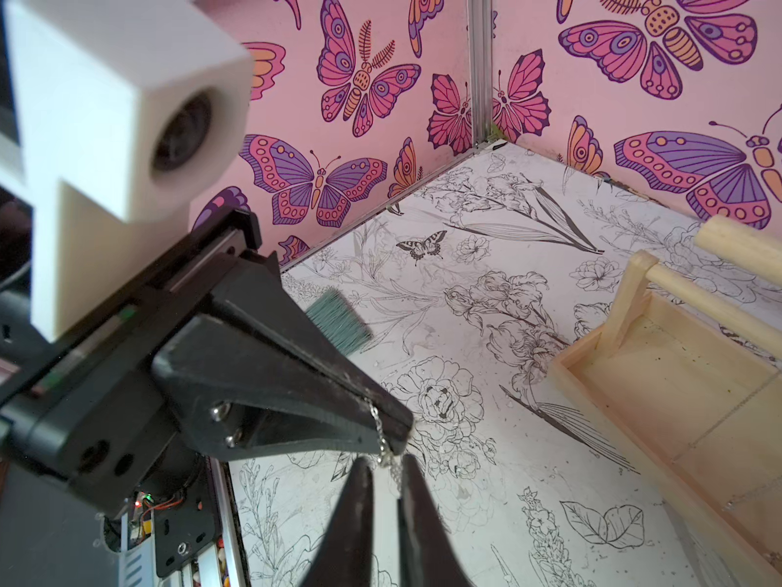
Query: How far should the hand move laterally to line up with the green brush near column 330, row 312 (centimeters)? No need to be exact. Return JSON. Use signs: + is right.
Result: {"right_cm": -8}
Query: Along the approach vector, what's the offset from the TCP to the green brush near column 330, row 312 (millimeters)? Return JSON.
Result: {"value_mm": 385}
